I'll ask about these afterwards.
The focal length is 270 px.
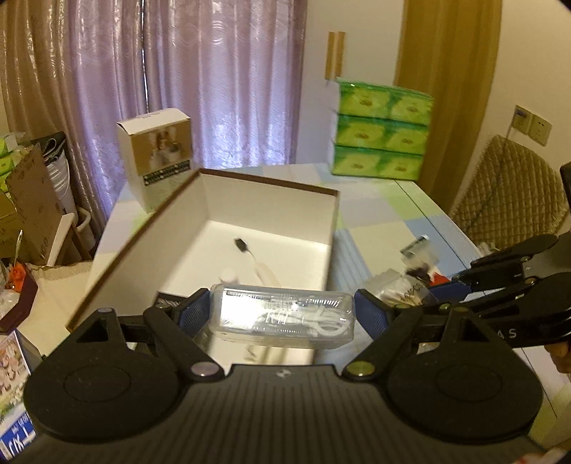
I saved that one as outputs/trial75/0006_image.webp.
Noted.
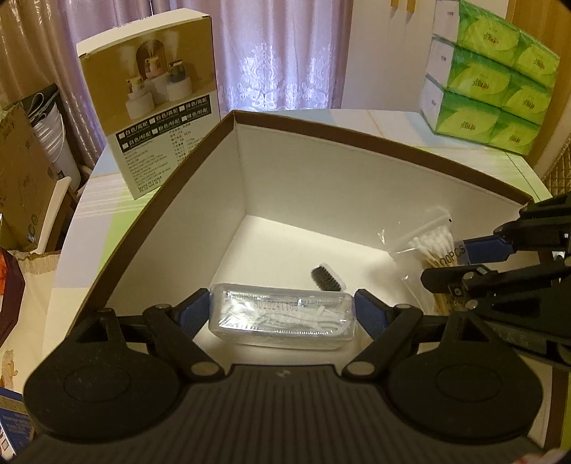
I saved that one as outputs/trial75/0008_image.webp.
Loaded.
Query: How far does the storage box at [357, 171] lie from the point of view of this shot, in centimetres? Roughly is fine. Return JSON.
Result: {"answer_cm": 19}
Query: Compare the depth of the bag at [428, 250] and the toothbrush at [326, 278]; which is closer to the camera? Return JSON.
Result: {"answer": "bag"}
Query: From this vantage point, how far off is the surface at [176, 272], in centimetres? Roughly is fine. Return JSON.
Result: {"answer_cm": 16}
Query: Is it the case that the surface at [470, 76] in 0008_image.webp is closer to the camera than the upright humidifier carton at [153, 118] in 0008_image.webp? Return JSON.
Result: {"answer": false}
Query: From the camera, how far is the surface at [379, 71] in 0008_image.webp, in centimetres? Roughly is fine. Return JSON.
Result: {"answer_cm": 87}
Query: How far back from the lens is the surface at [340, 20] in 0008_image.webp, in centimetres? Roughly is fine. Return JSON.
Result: {"answer_cm": 88}
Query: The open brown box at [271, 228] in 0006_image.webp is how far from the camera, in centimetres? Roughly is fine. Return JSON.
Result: {"answer_cm": 50}
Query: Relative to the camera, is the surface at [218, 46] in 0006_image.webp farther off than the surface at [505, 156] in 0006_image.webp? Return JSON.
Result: {"answer": true}
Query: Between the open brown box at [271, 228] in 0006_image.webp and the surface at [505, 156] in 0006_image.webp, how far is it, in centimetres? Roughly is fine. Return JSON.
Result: {"answer_cm": 90}
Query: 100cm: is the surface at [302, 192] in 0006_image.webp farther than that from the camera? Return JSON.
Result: {"answer": false}
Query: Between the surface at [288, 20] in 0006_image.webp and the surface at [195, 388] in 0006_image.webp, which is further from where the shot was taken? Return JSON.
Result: {"answer": "surface at [288, 20] in 0006_image.webp"}
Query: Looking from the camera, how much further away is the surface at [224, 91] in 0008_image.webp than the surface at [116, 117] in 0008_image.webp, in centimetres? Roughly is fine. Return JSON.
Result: {"answer_cm": 95}
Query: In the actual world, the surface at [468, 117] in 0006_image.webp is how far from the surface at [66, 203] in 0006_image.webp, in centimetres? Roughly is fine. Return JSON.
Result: {"answer_cm": 196}
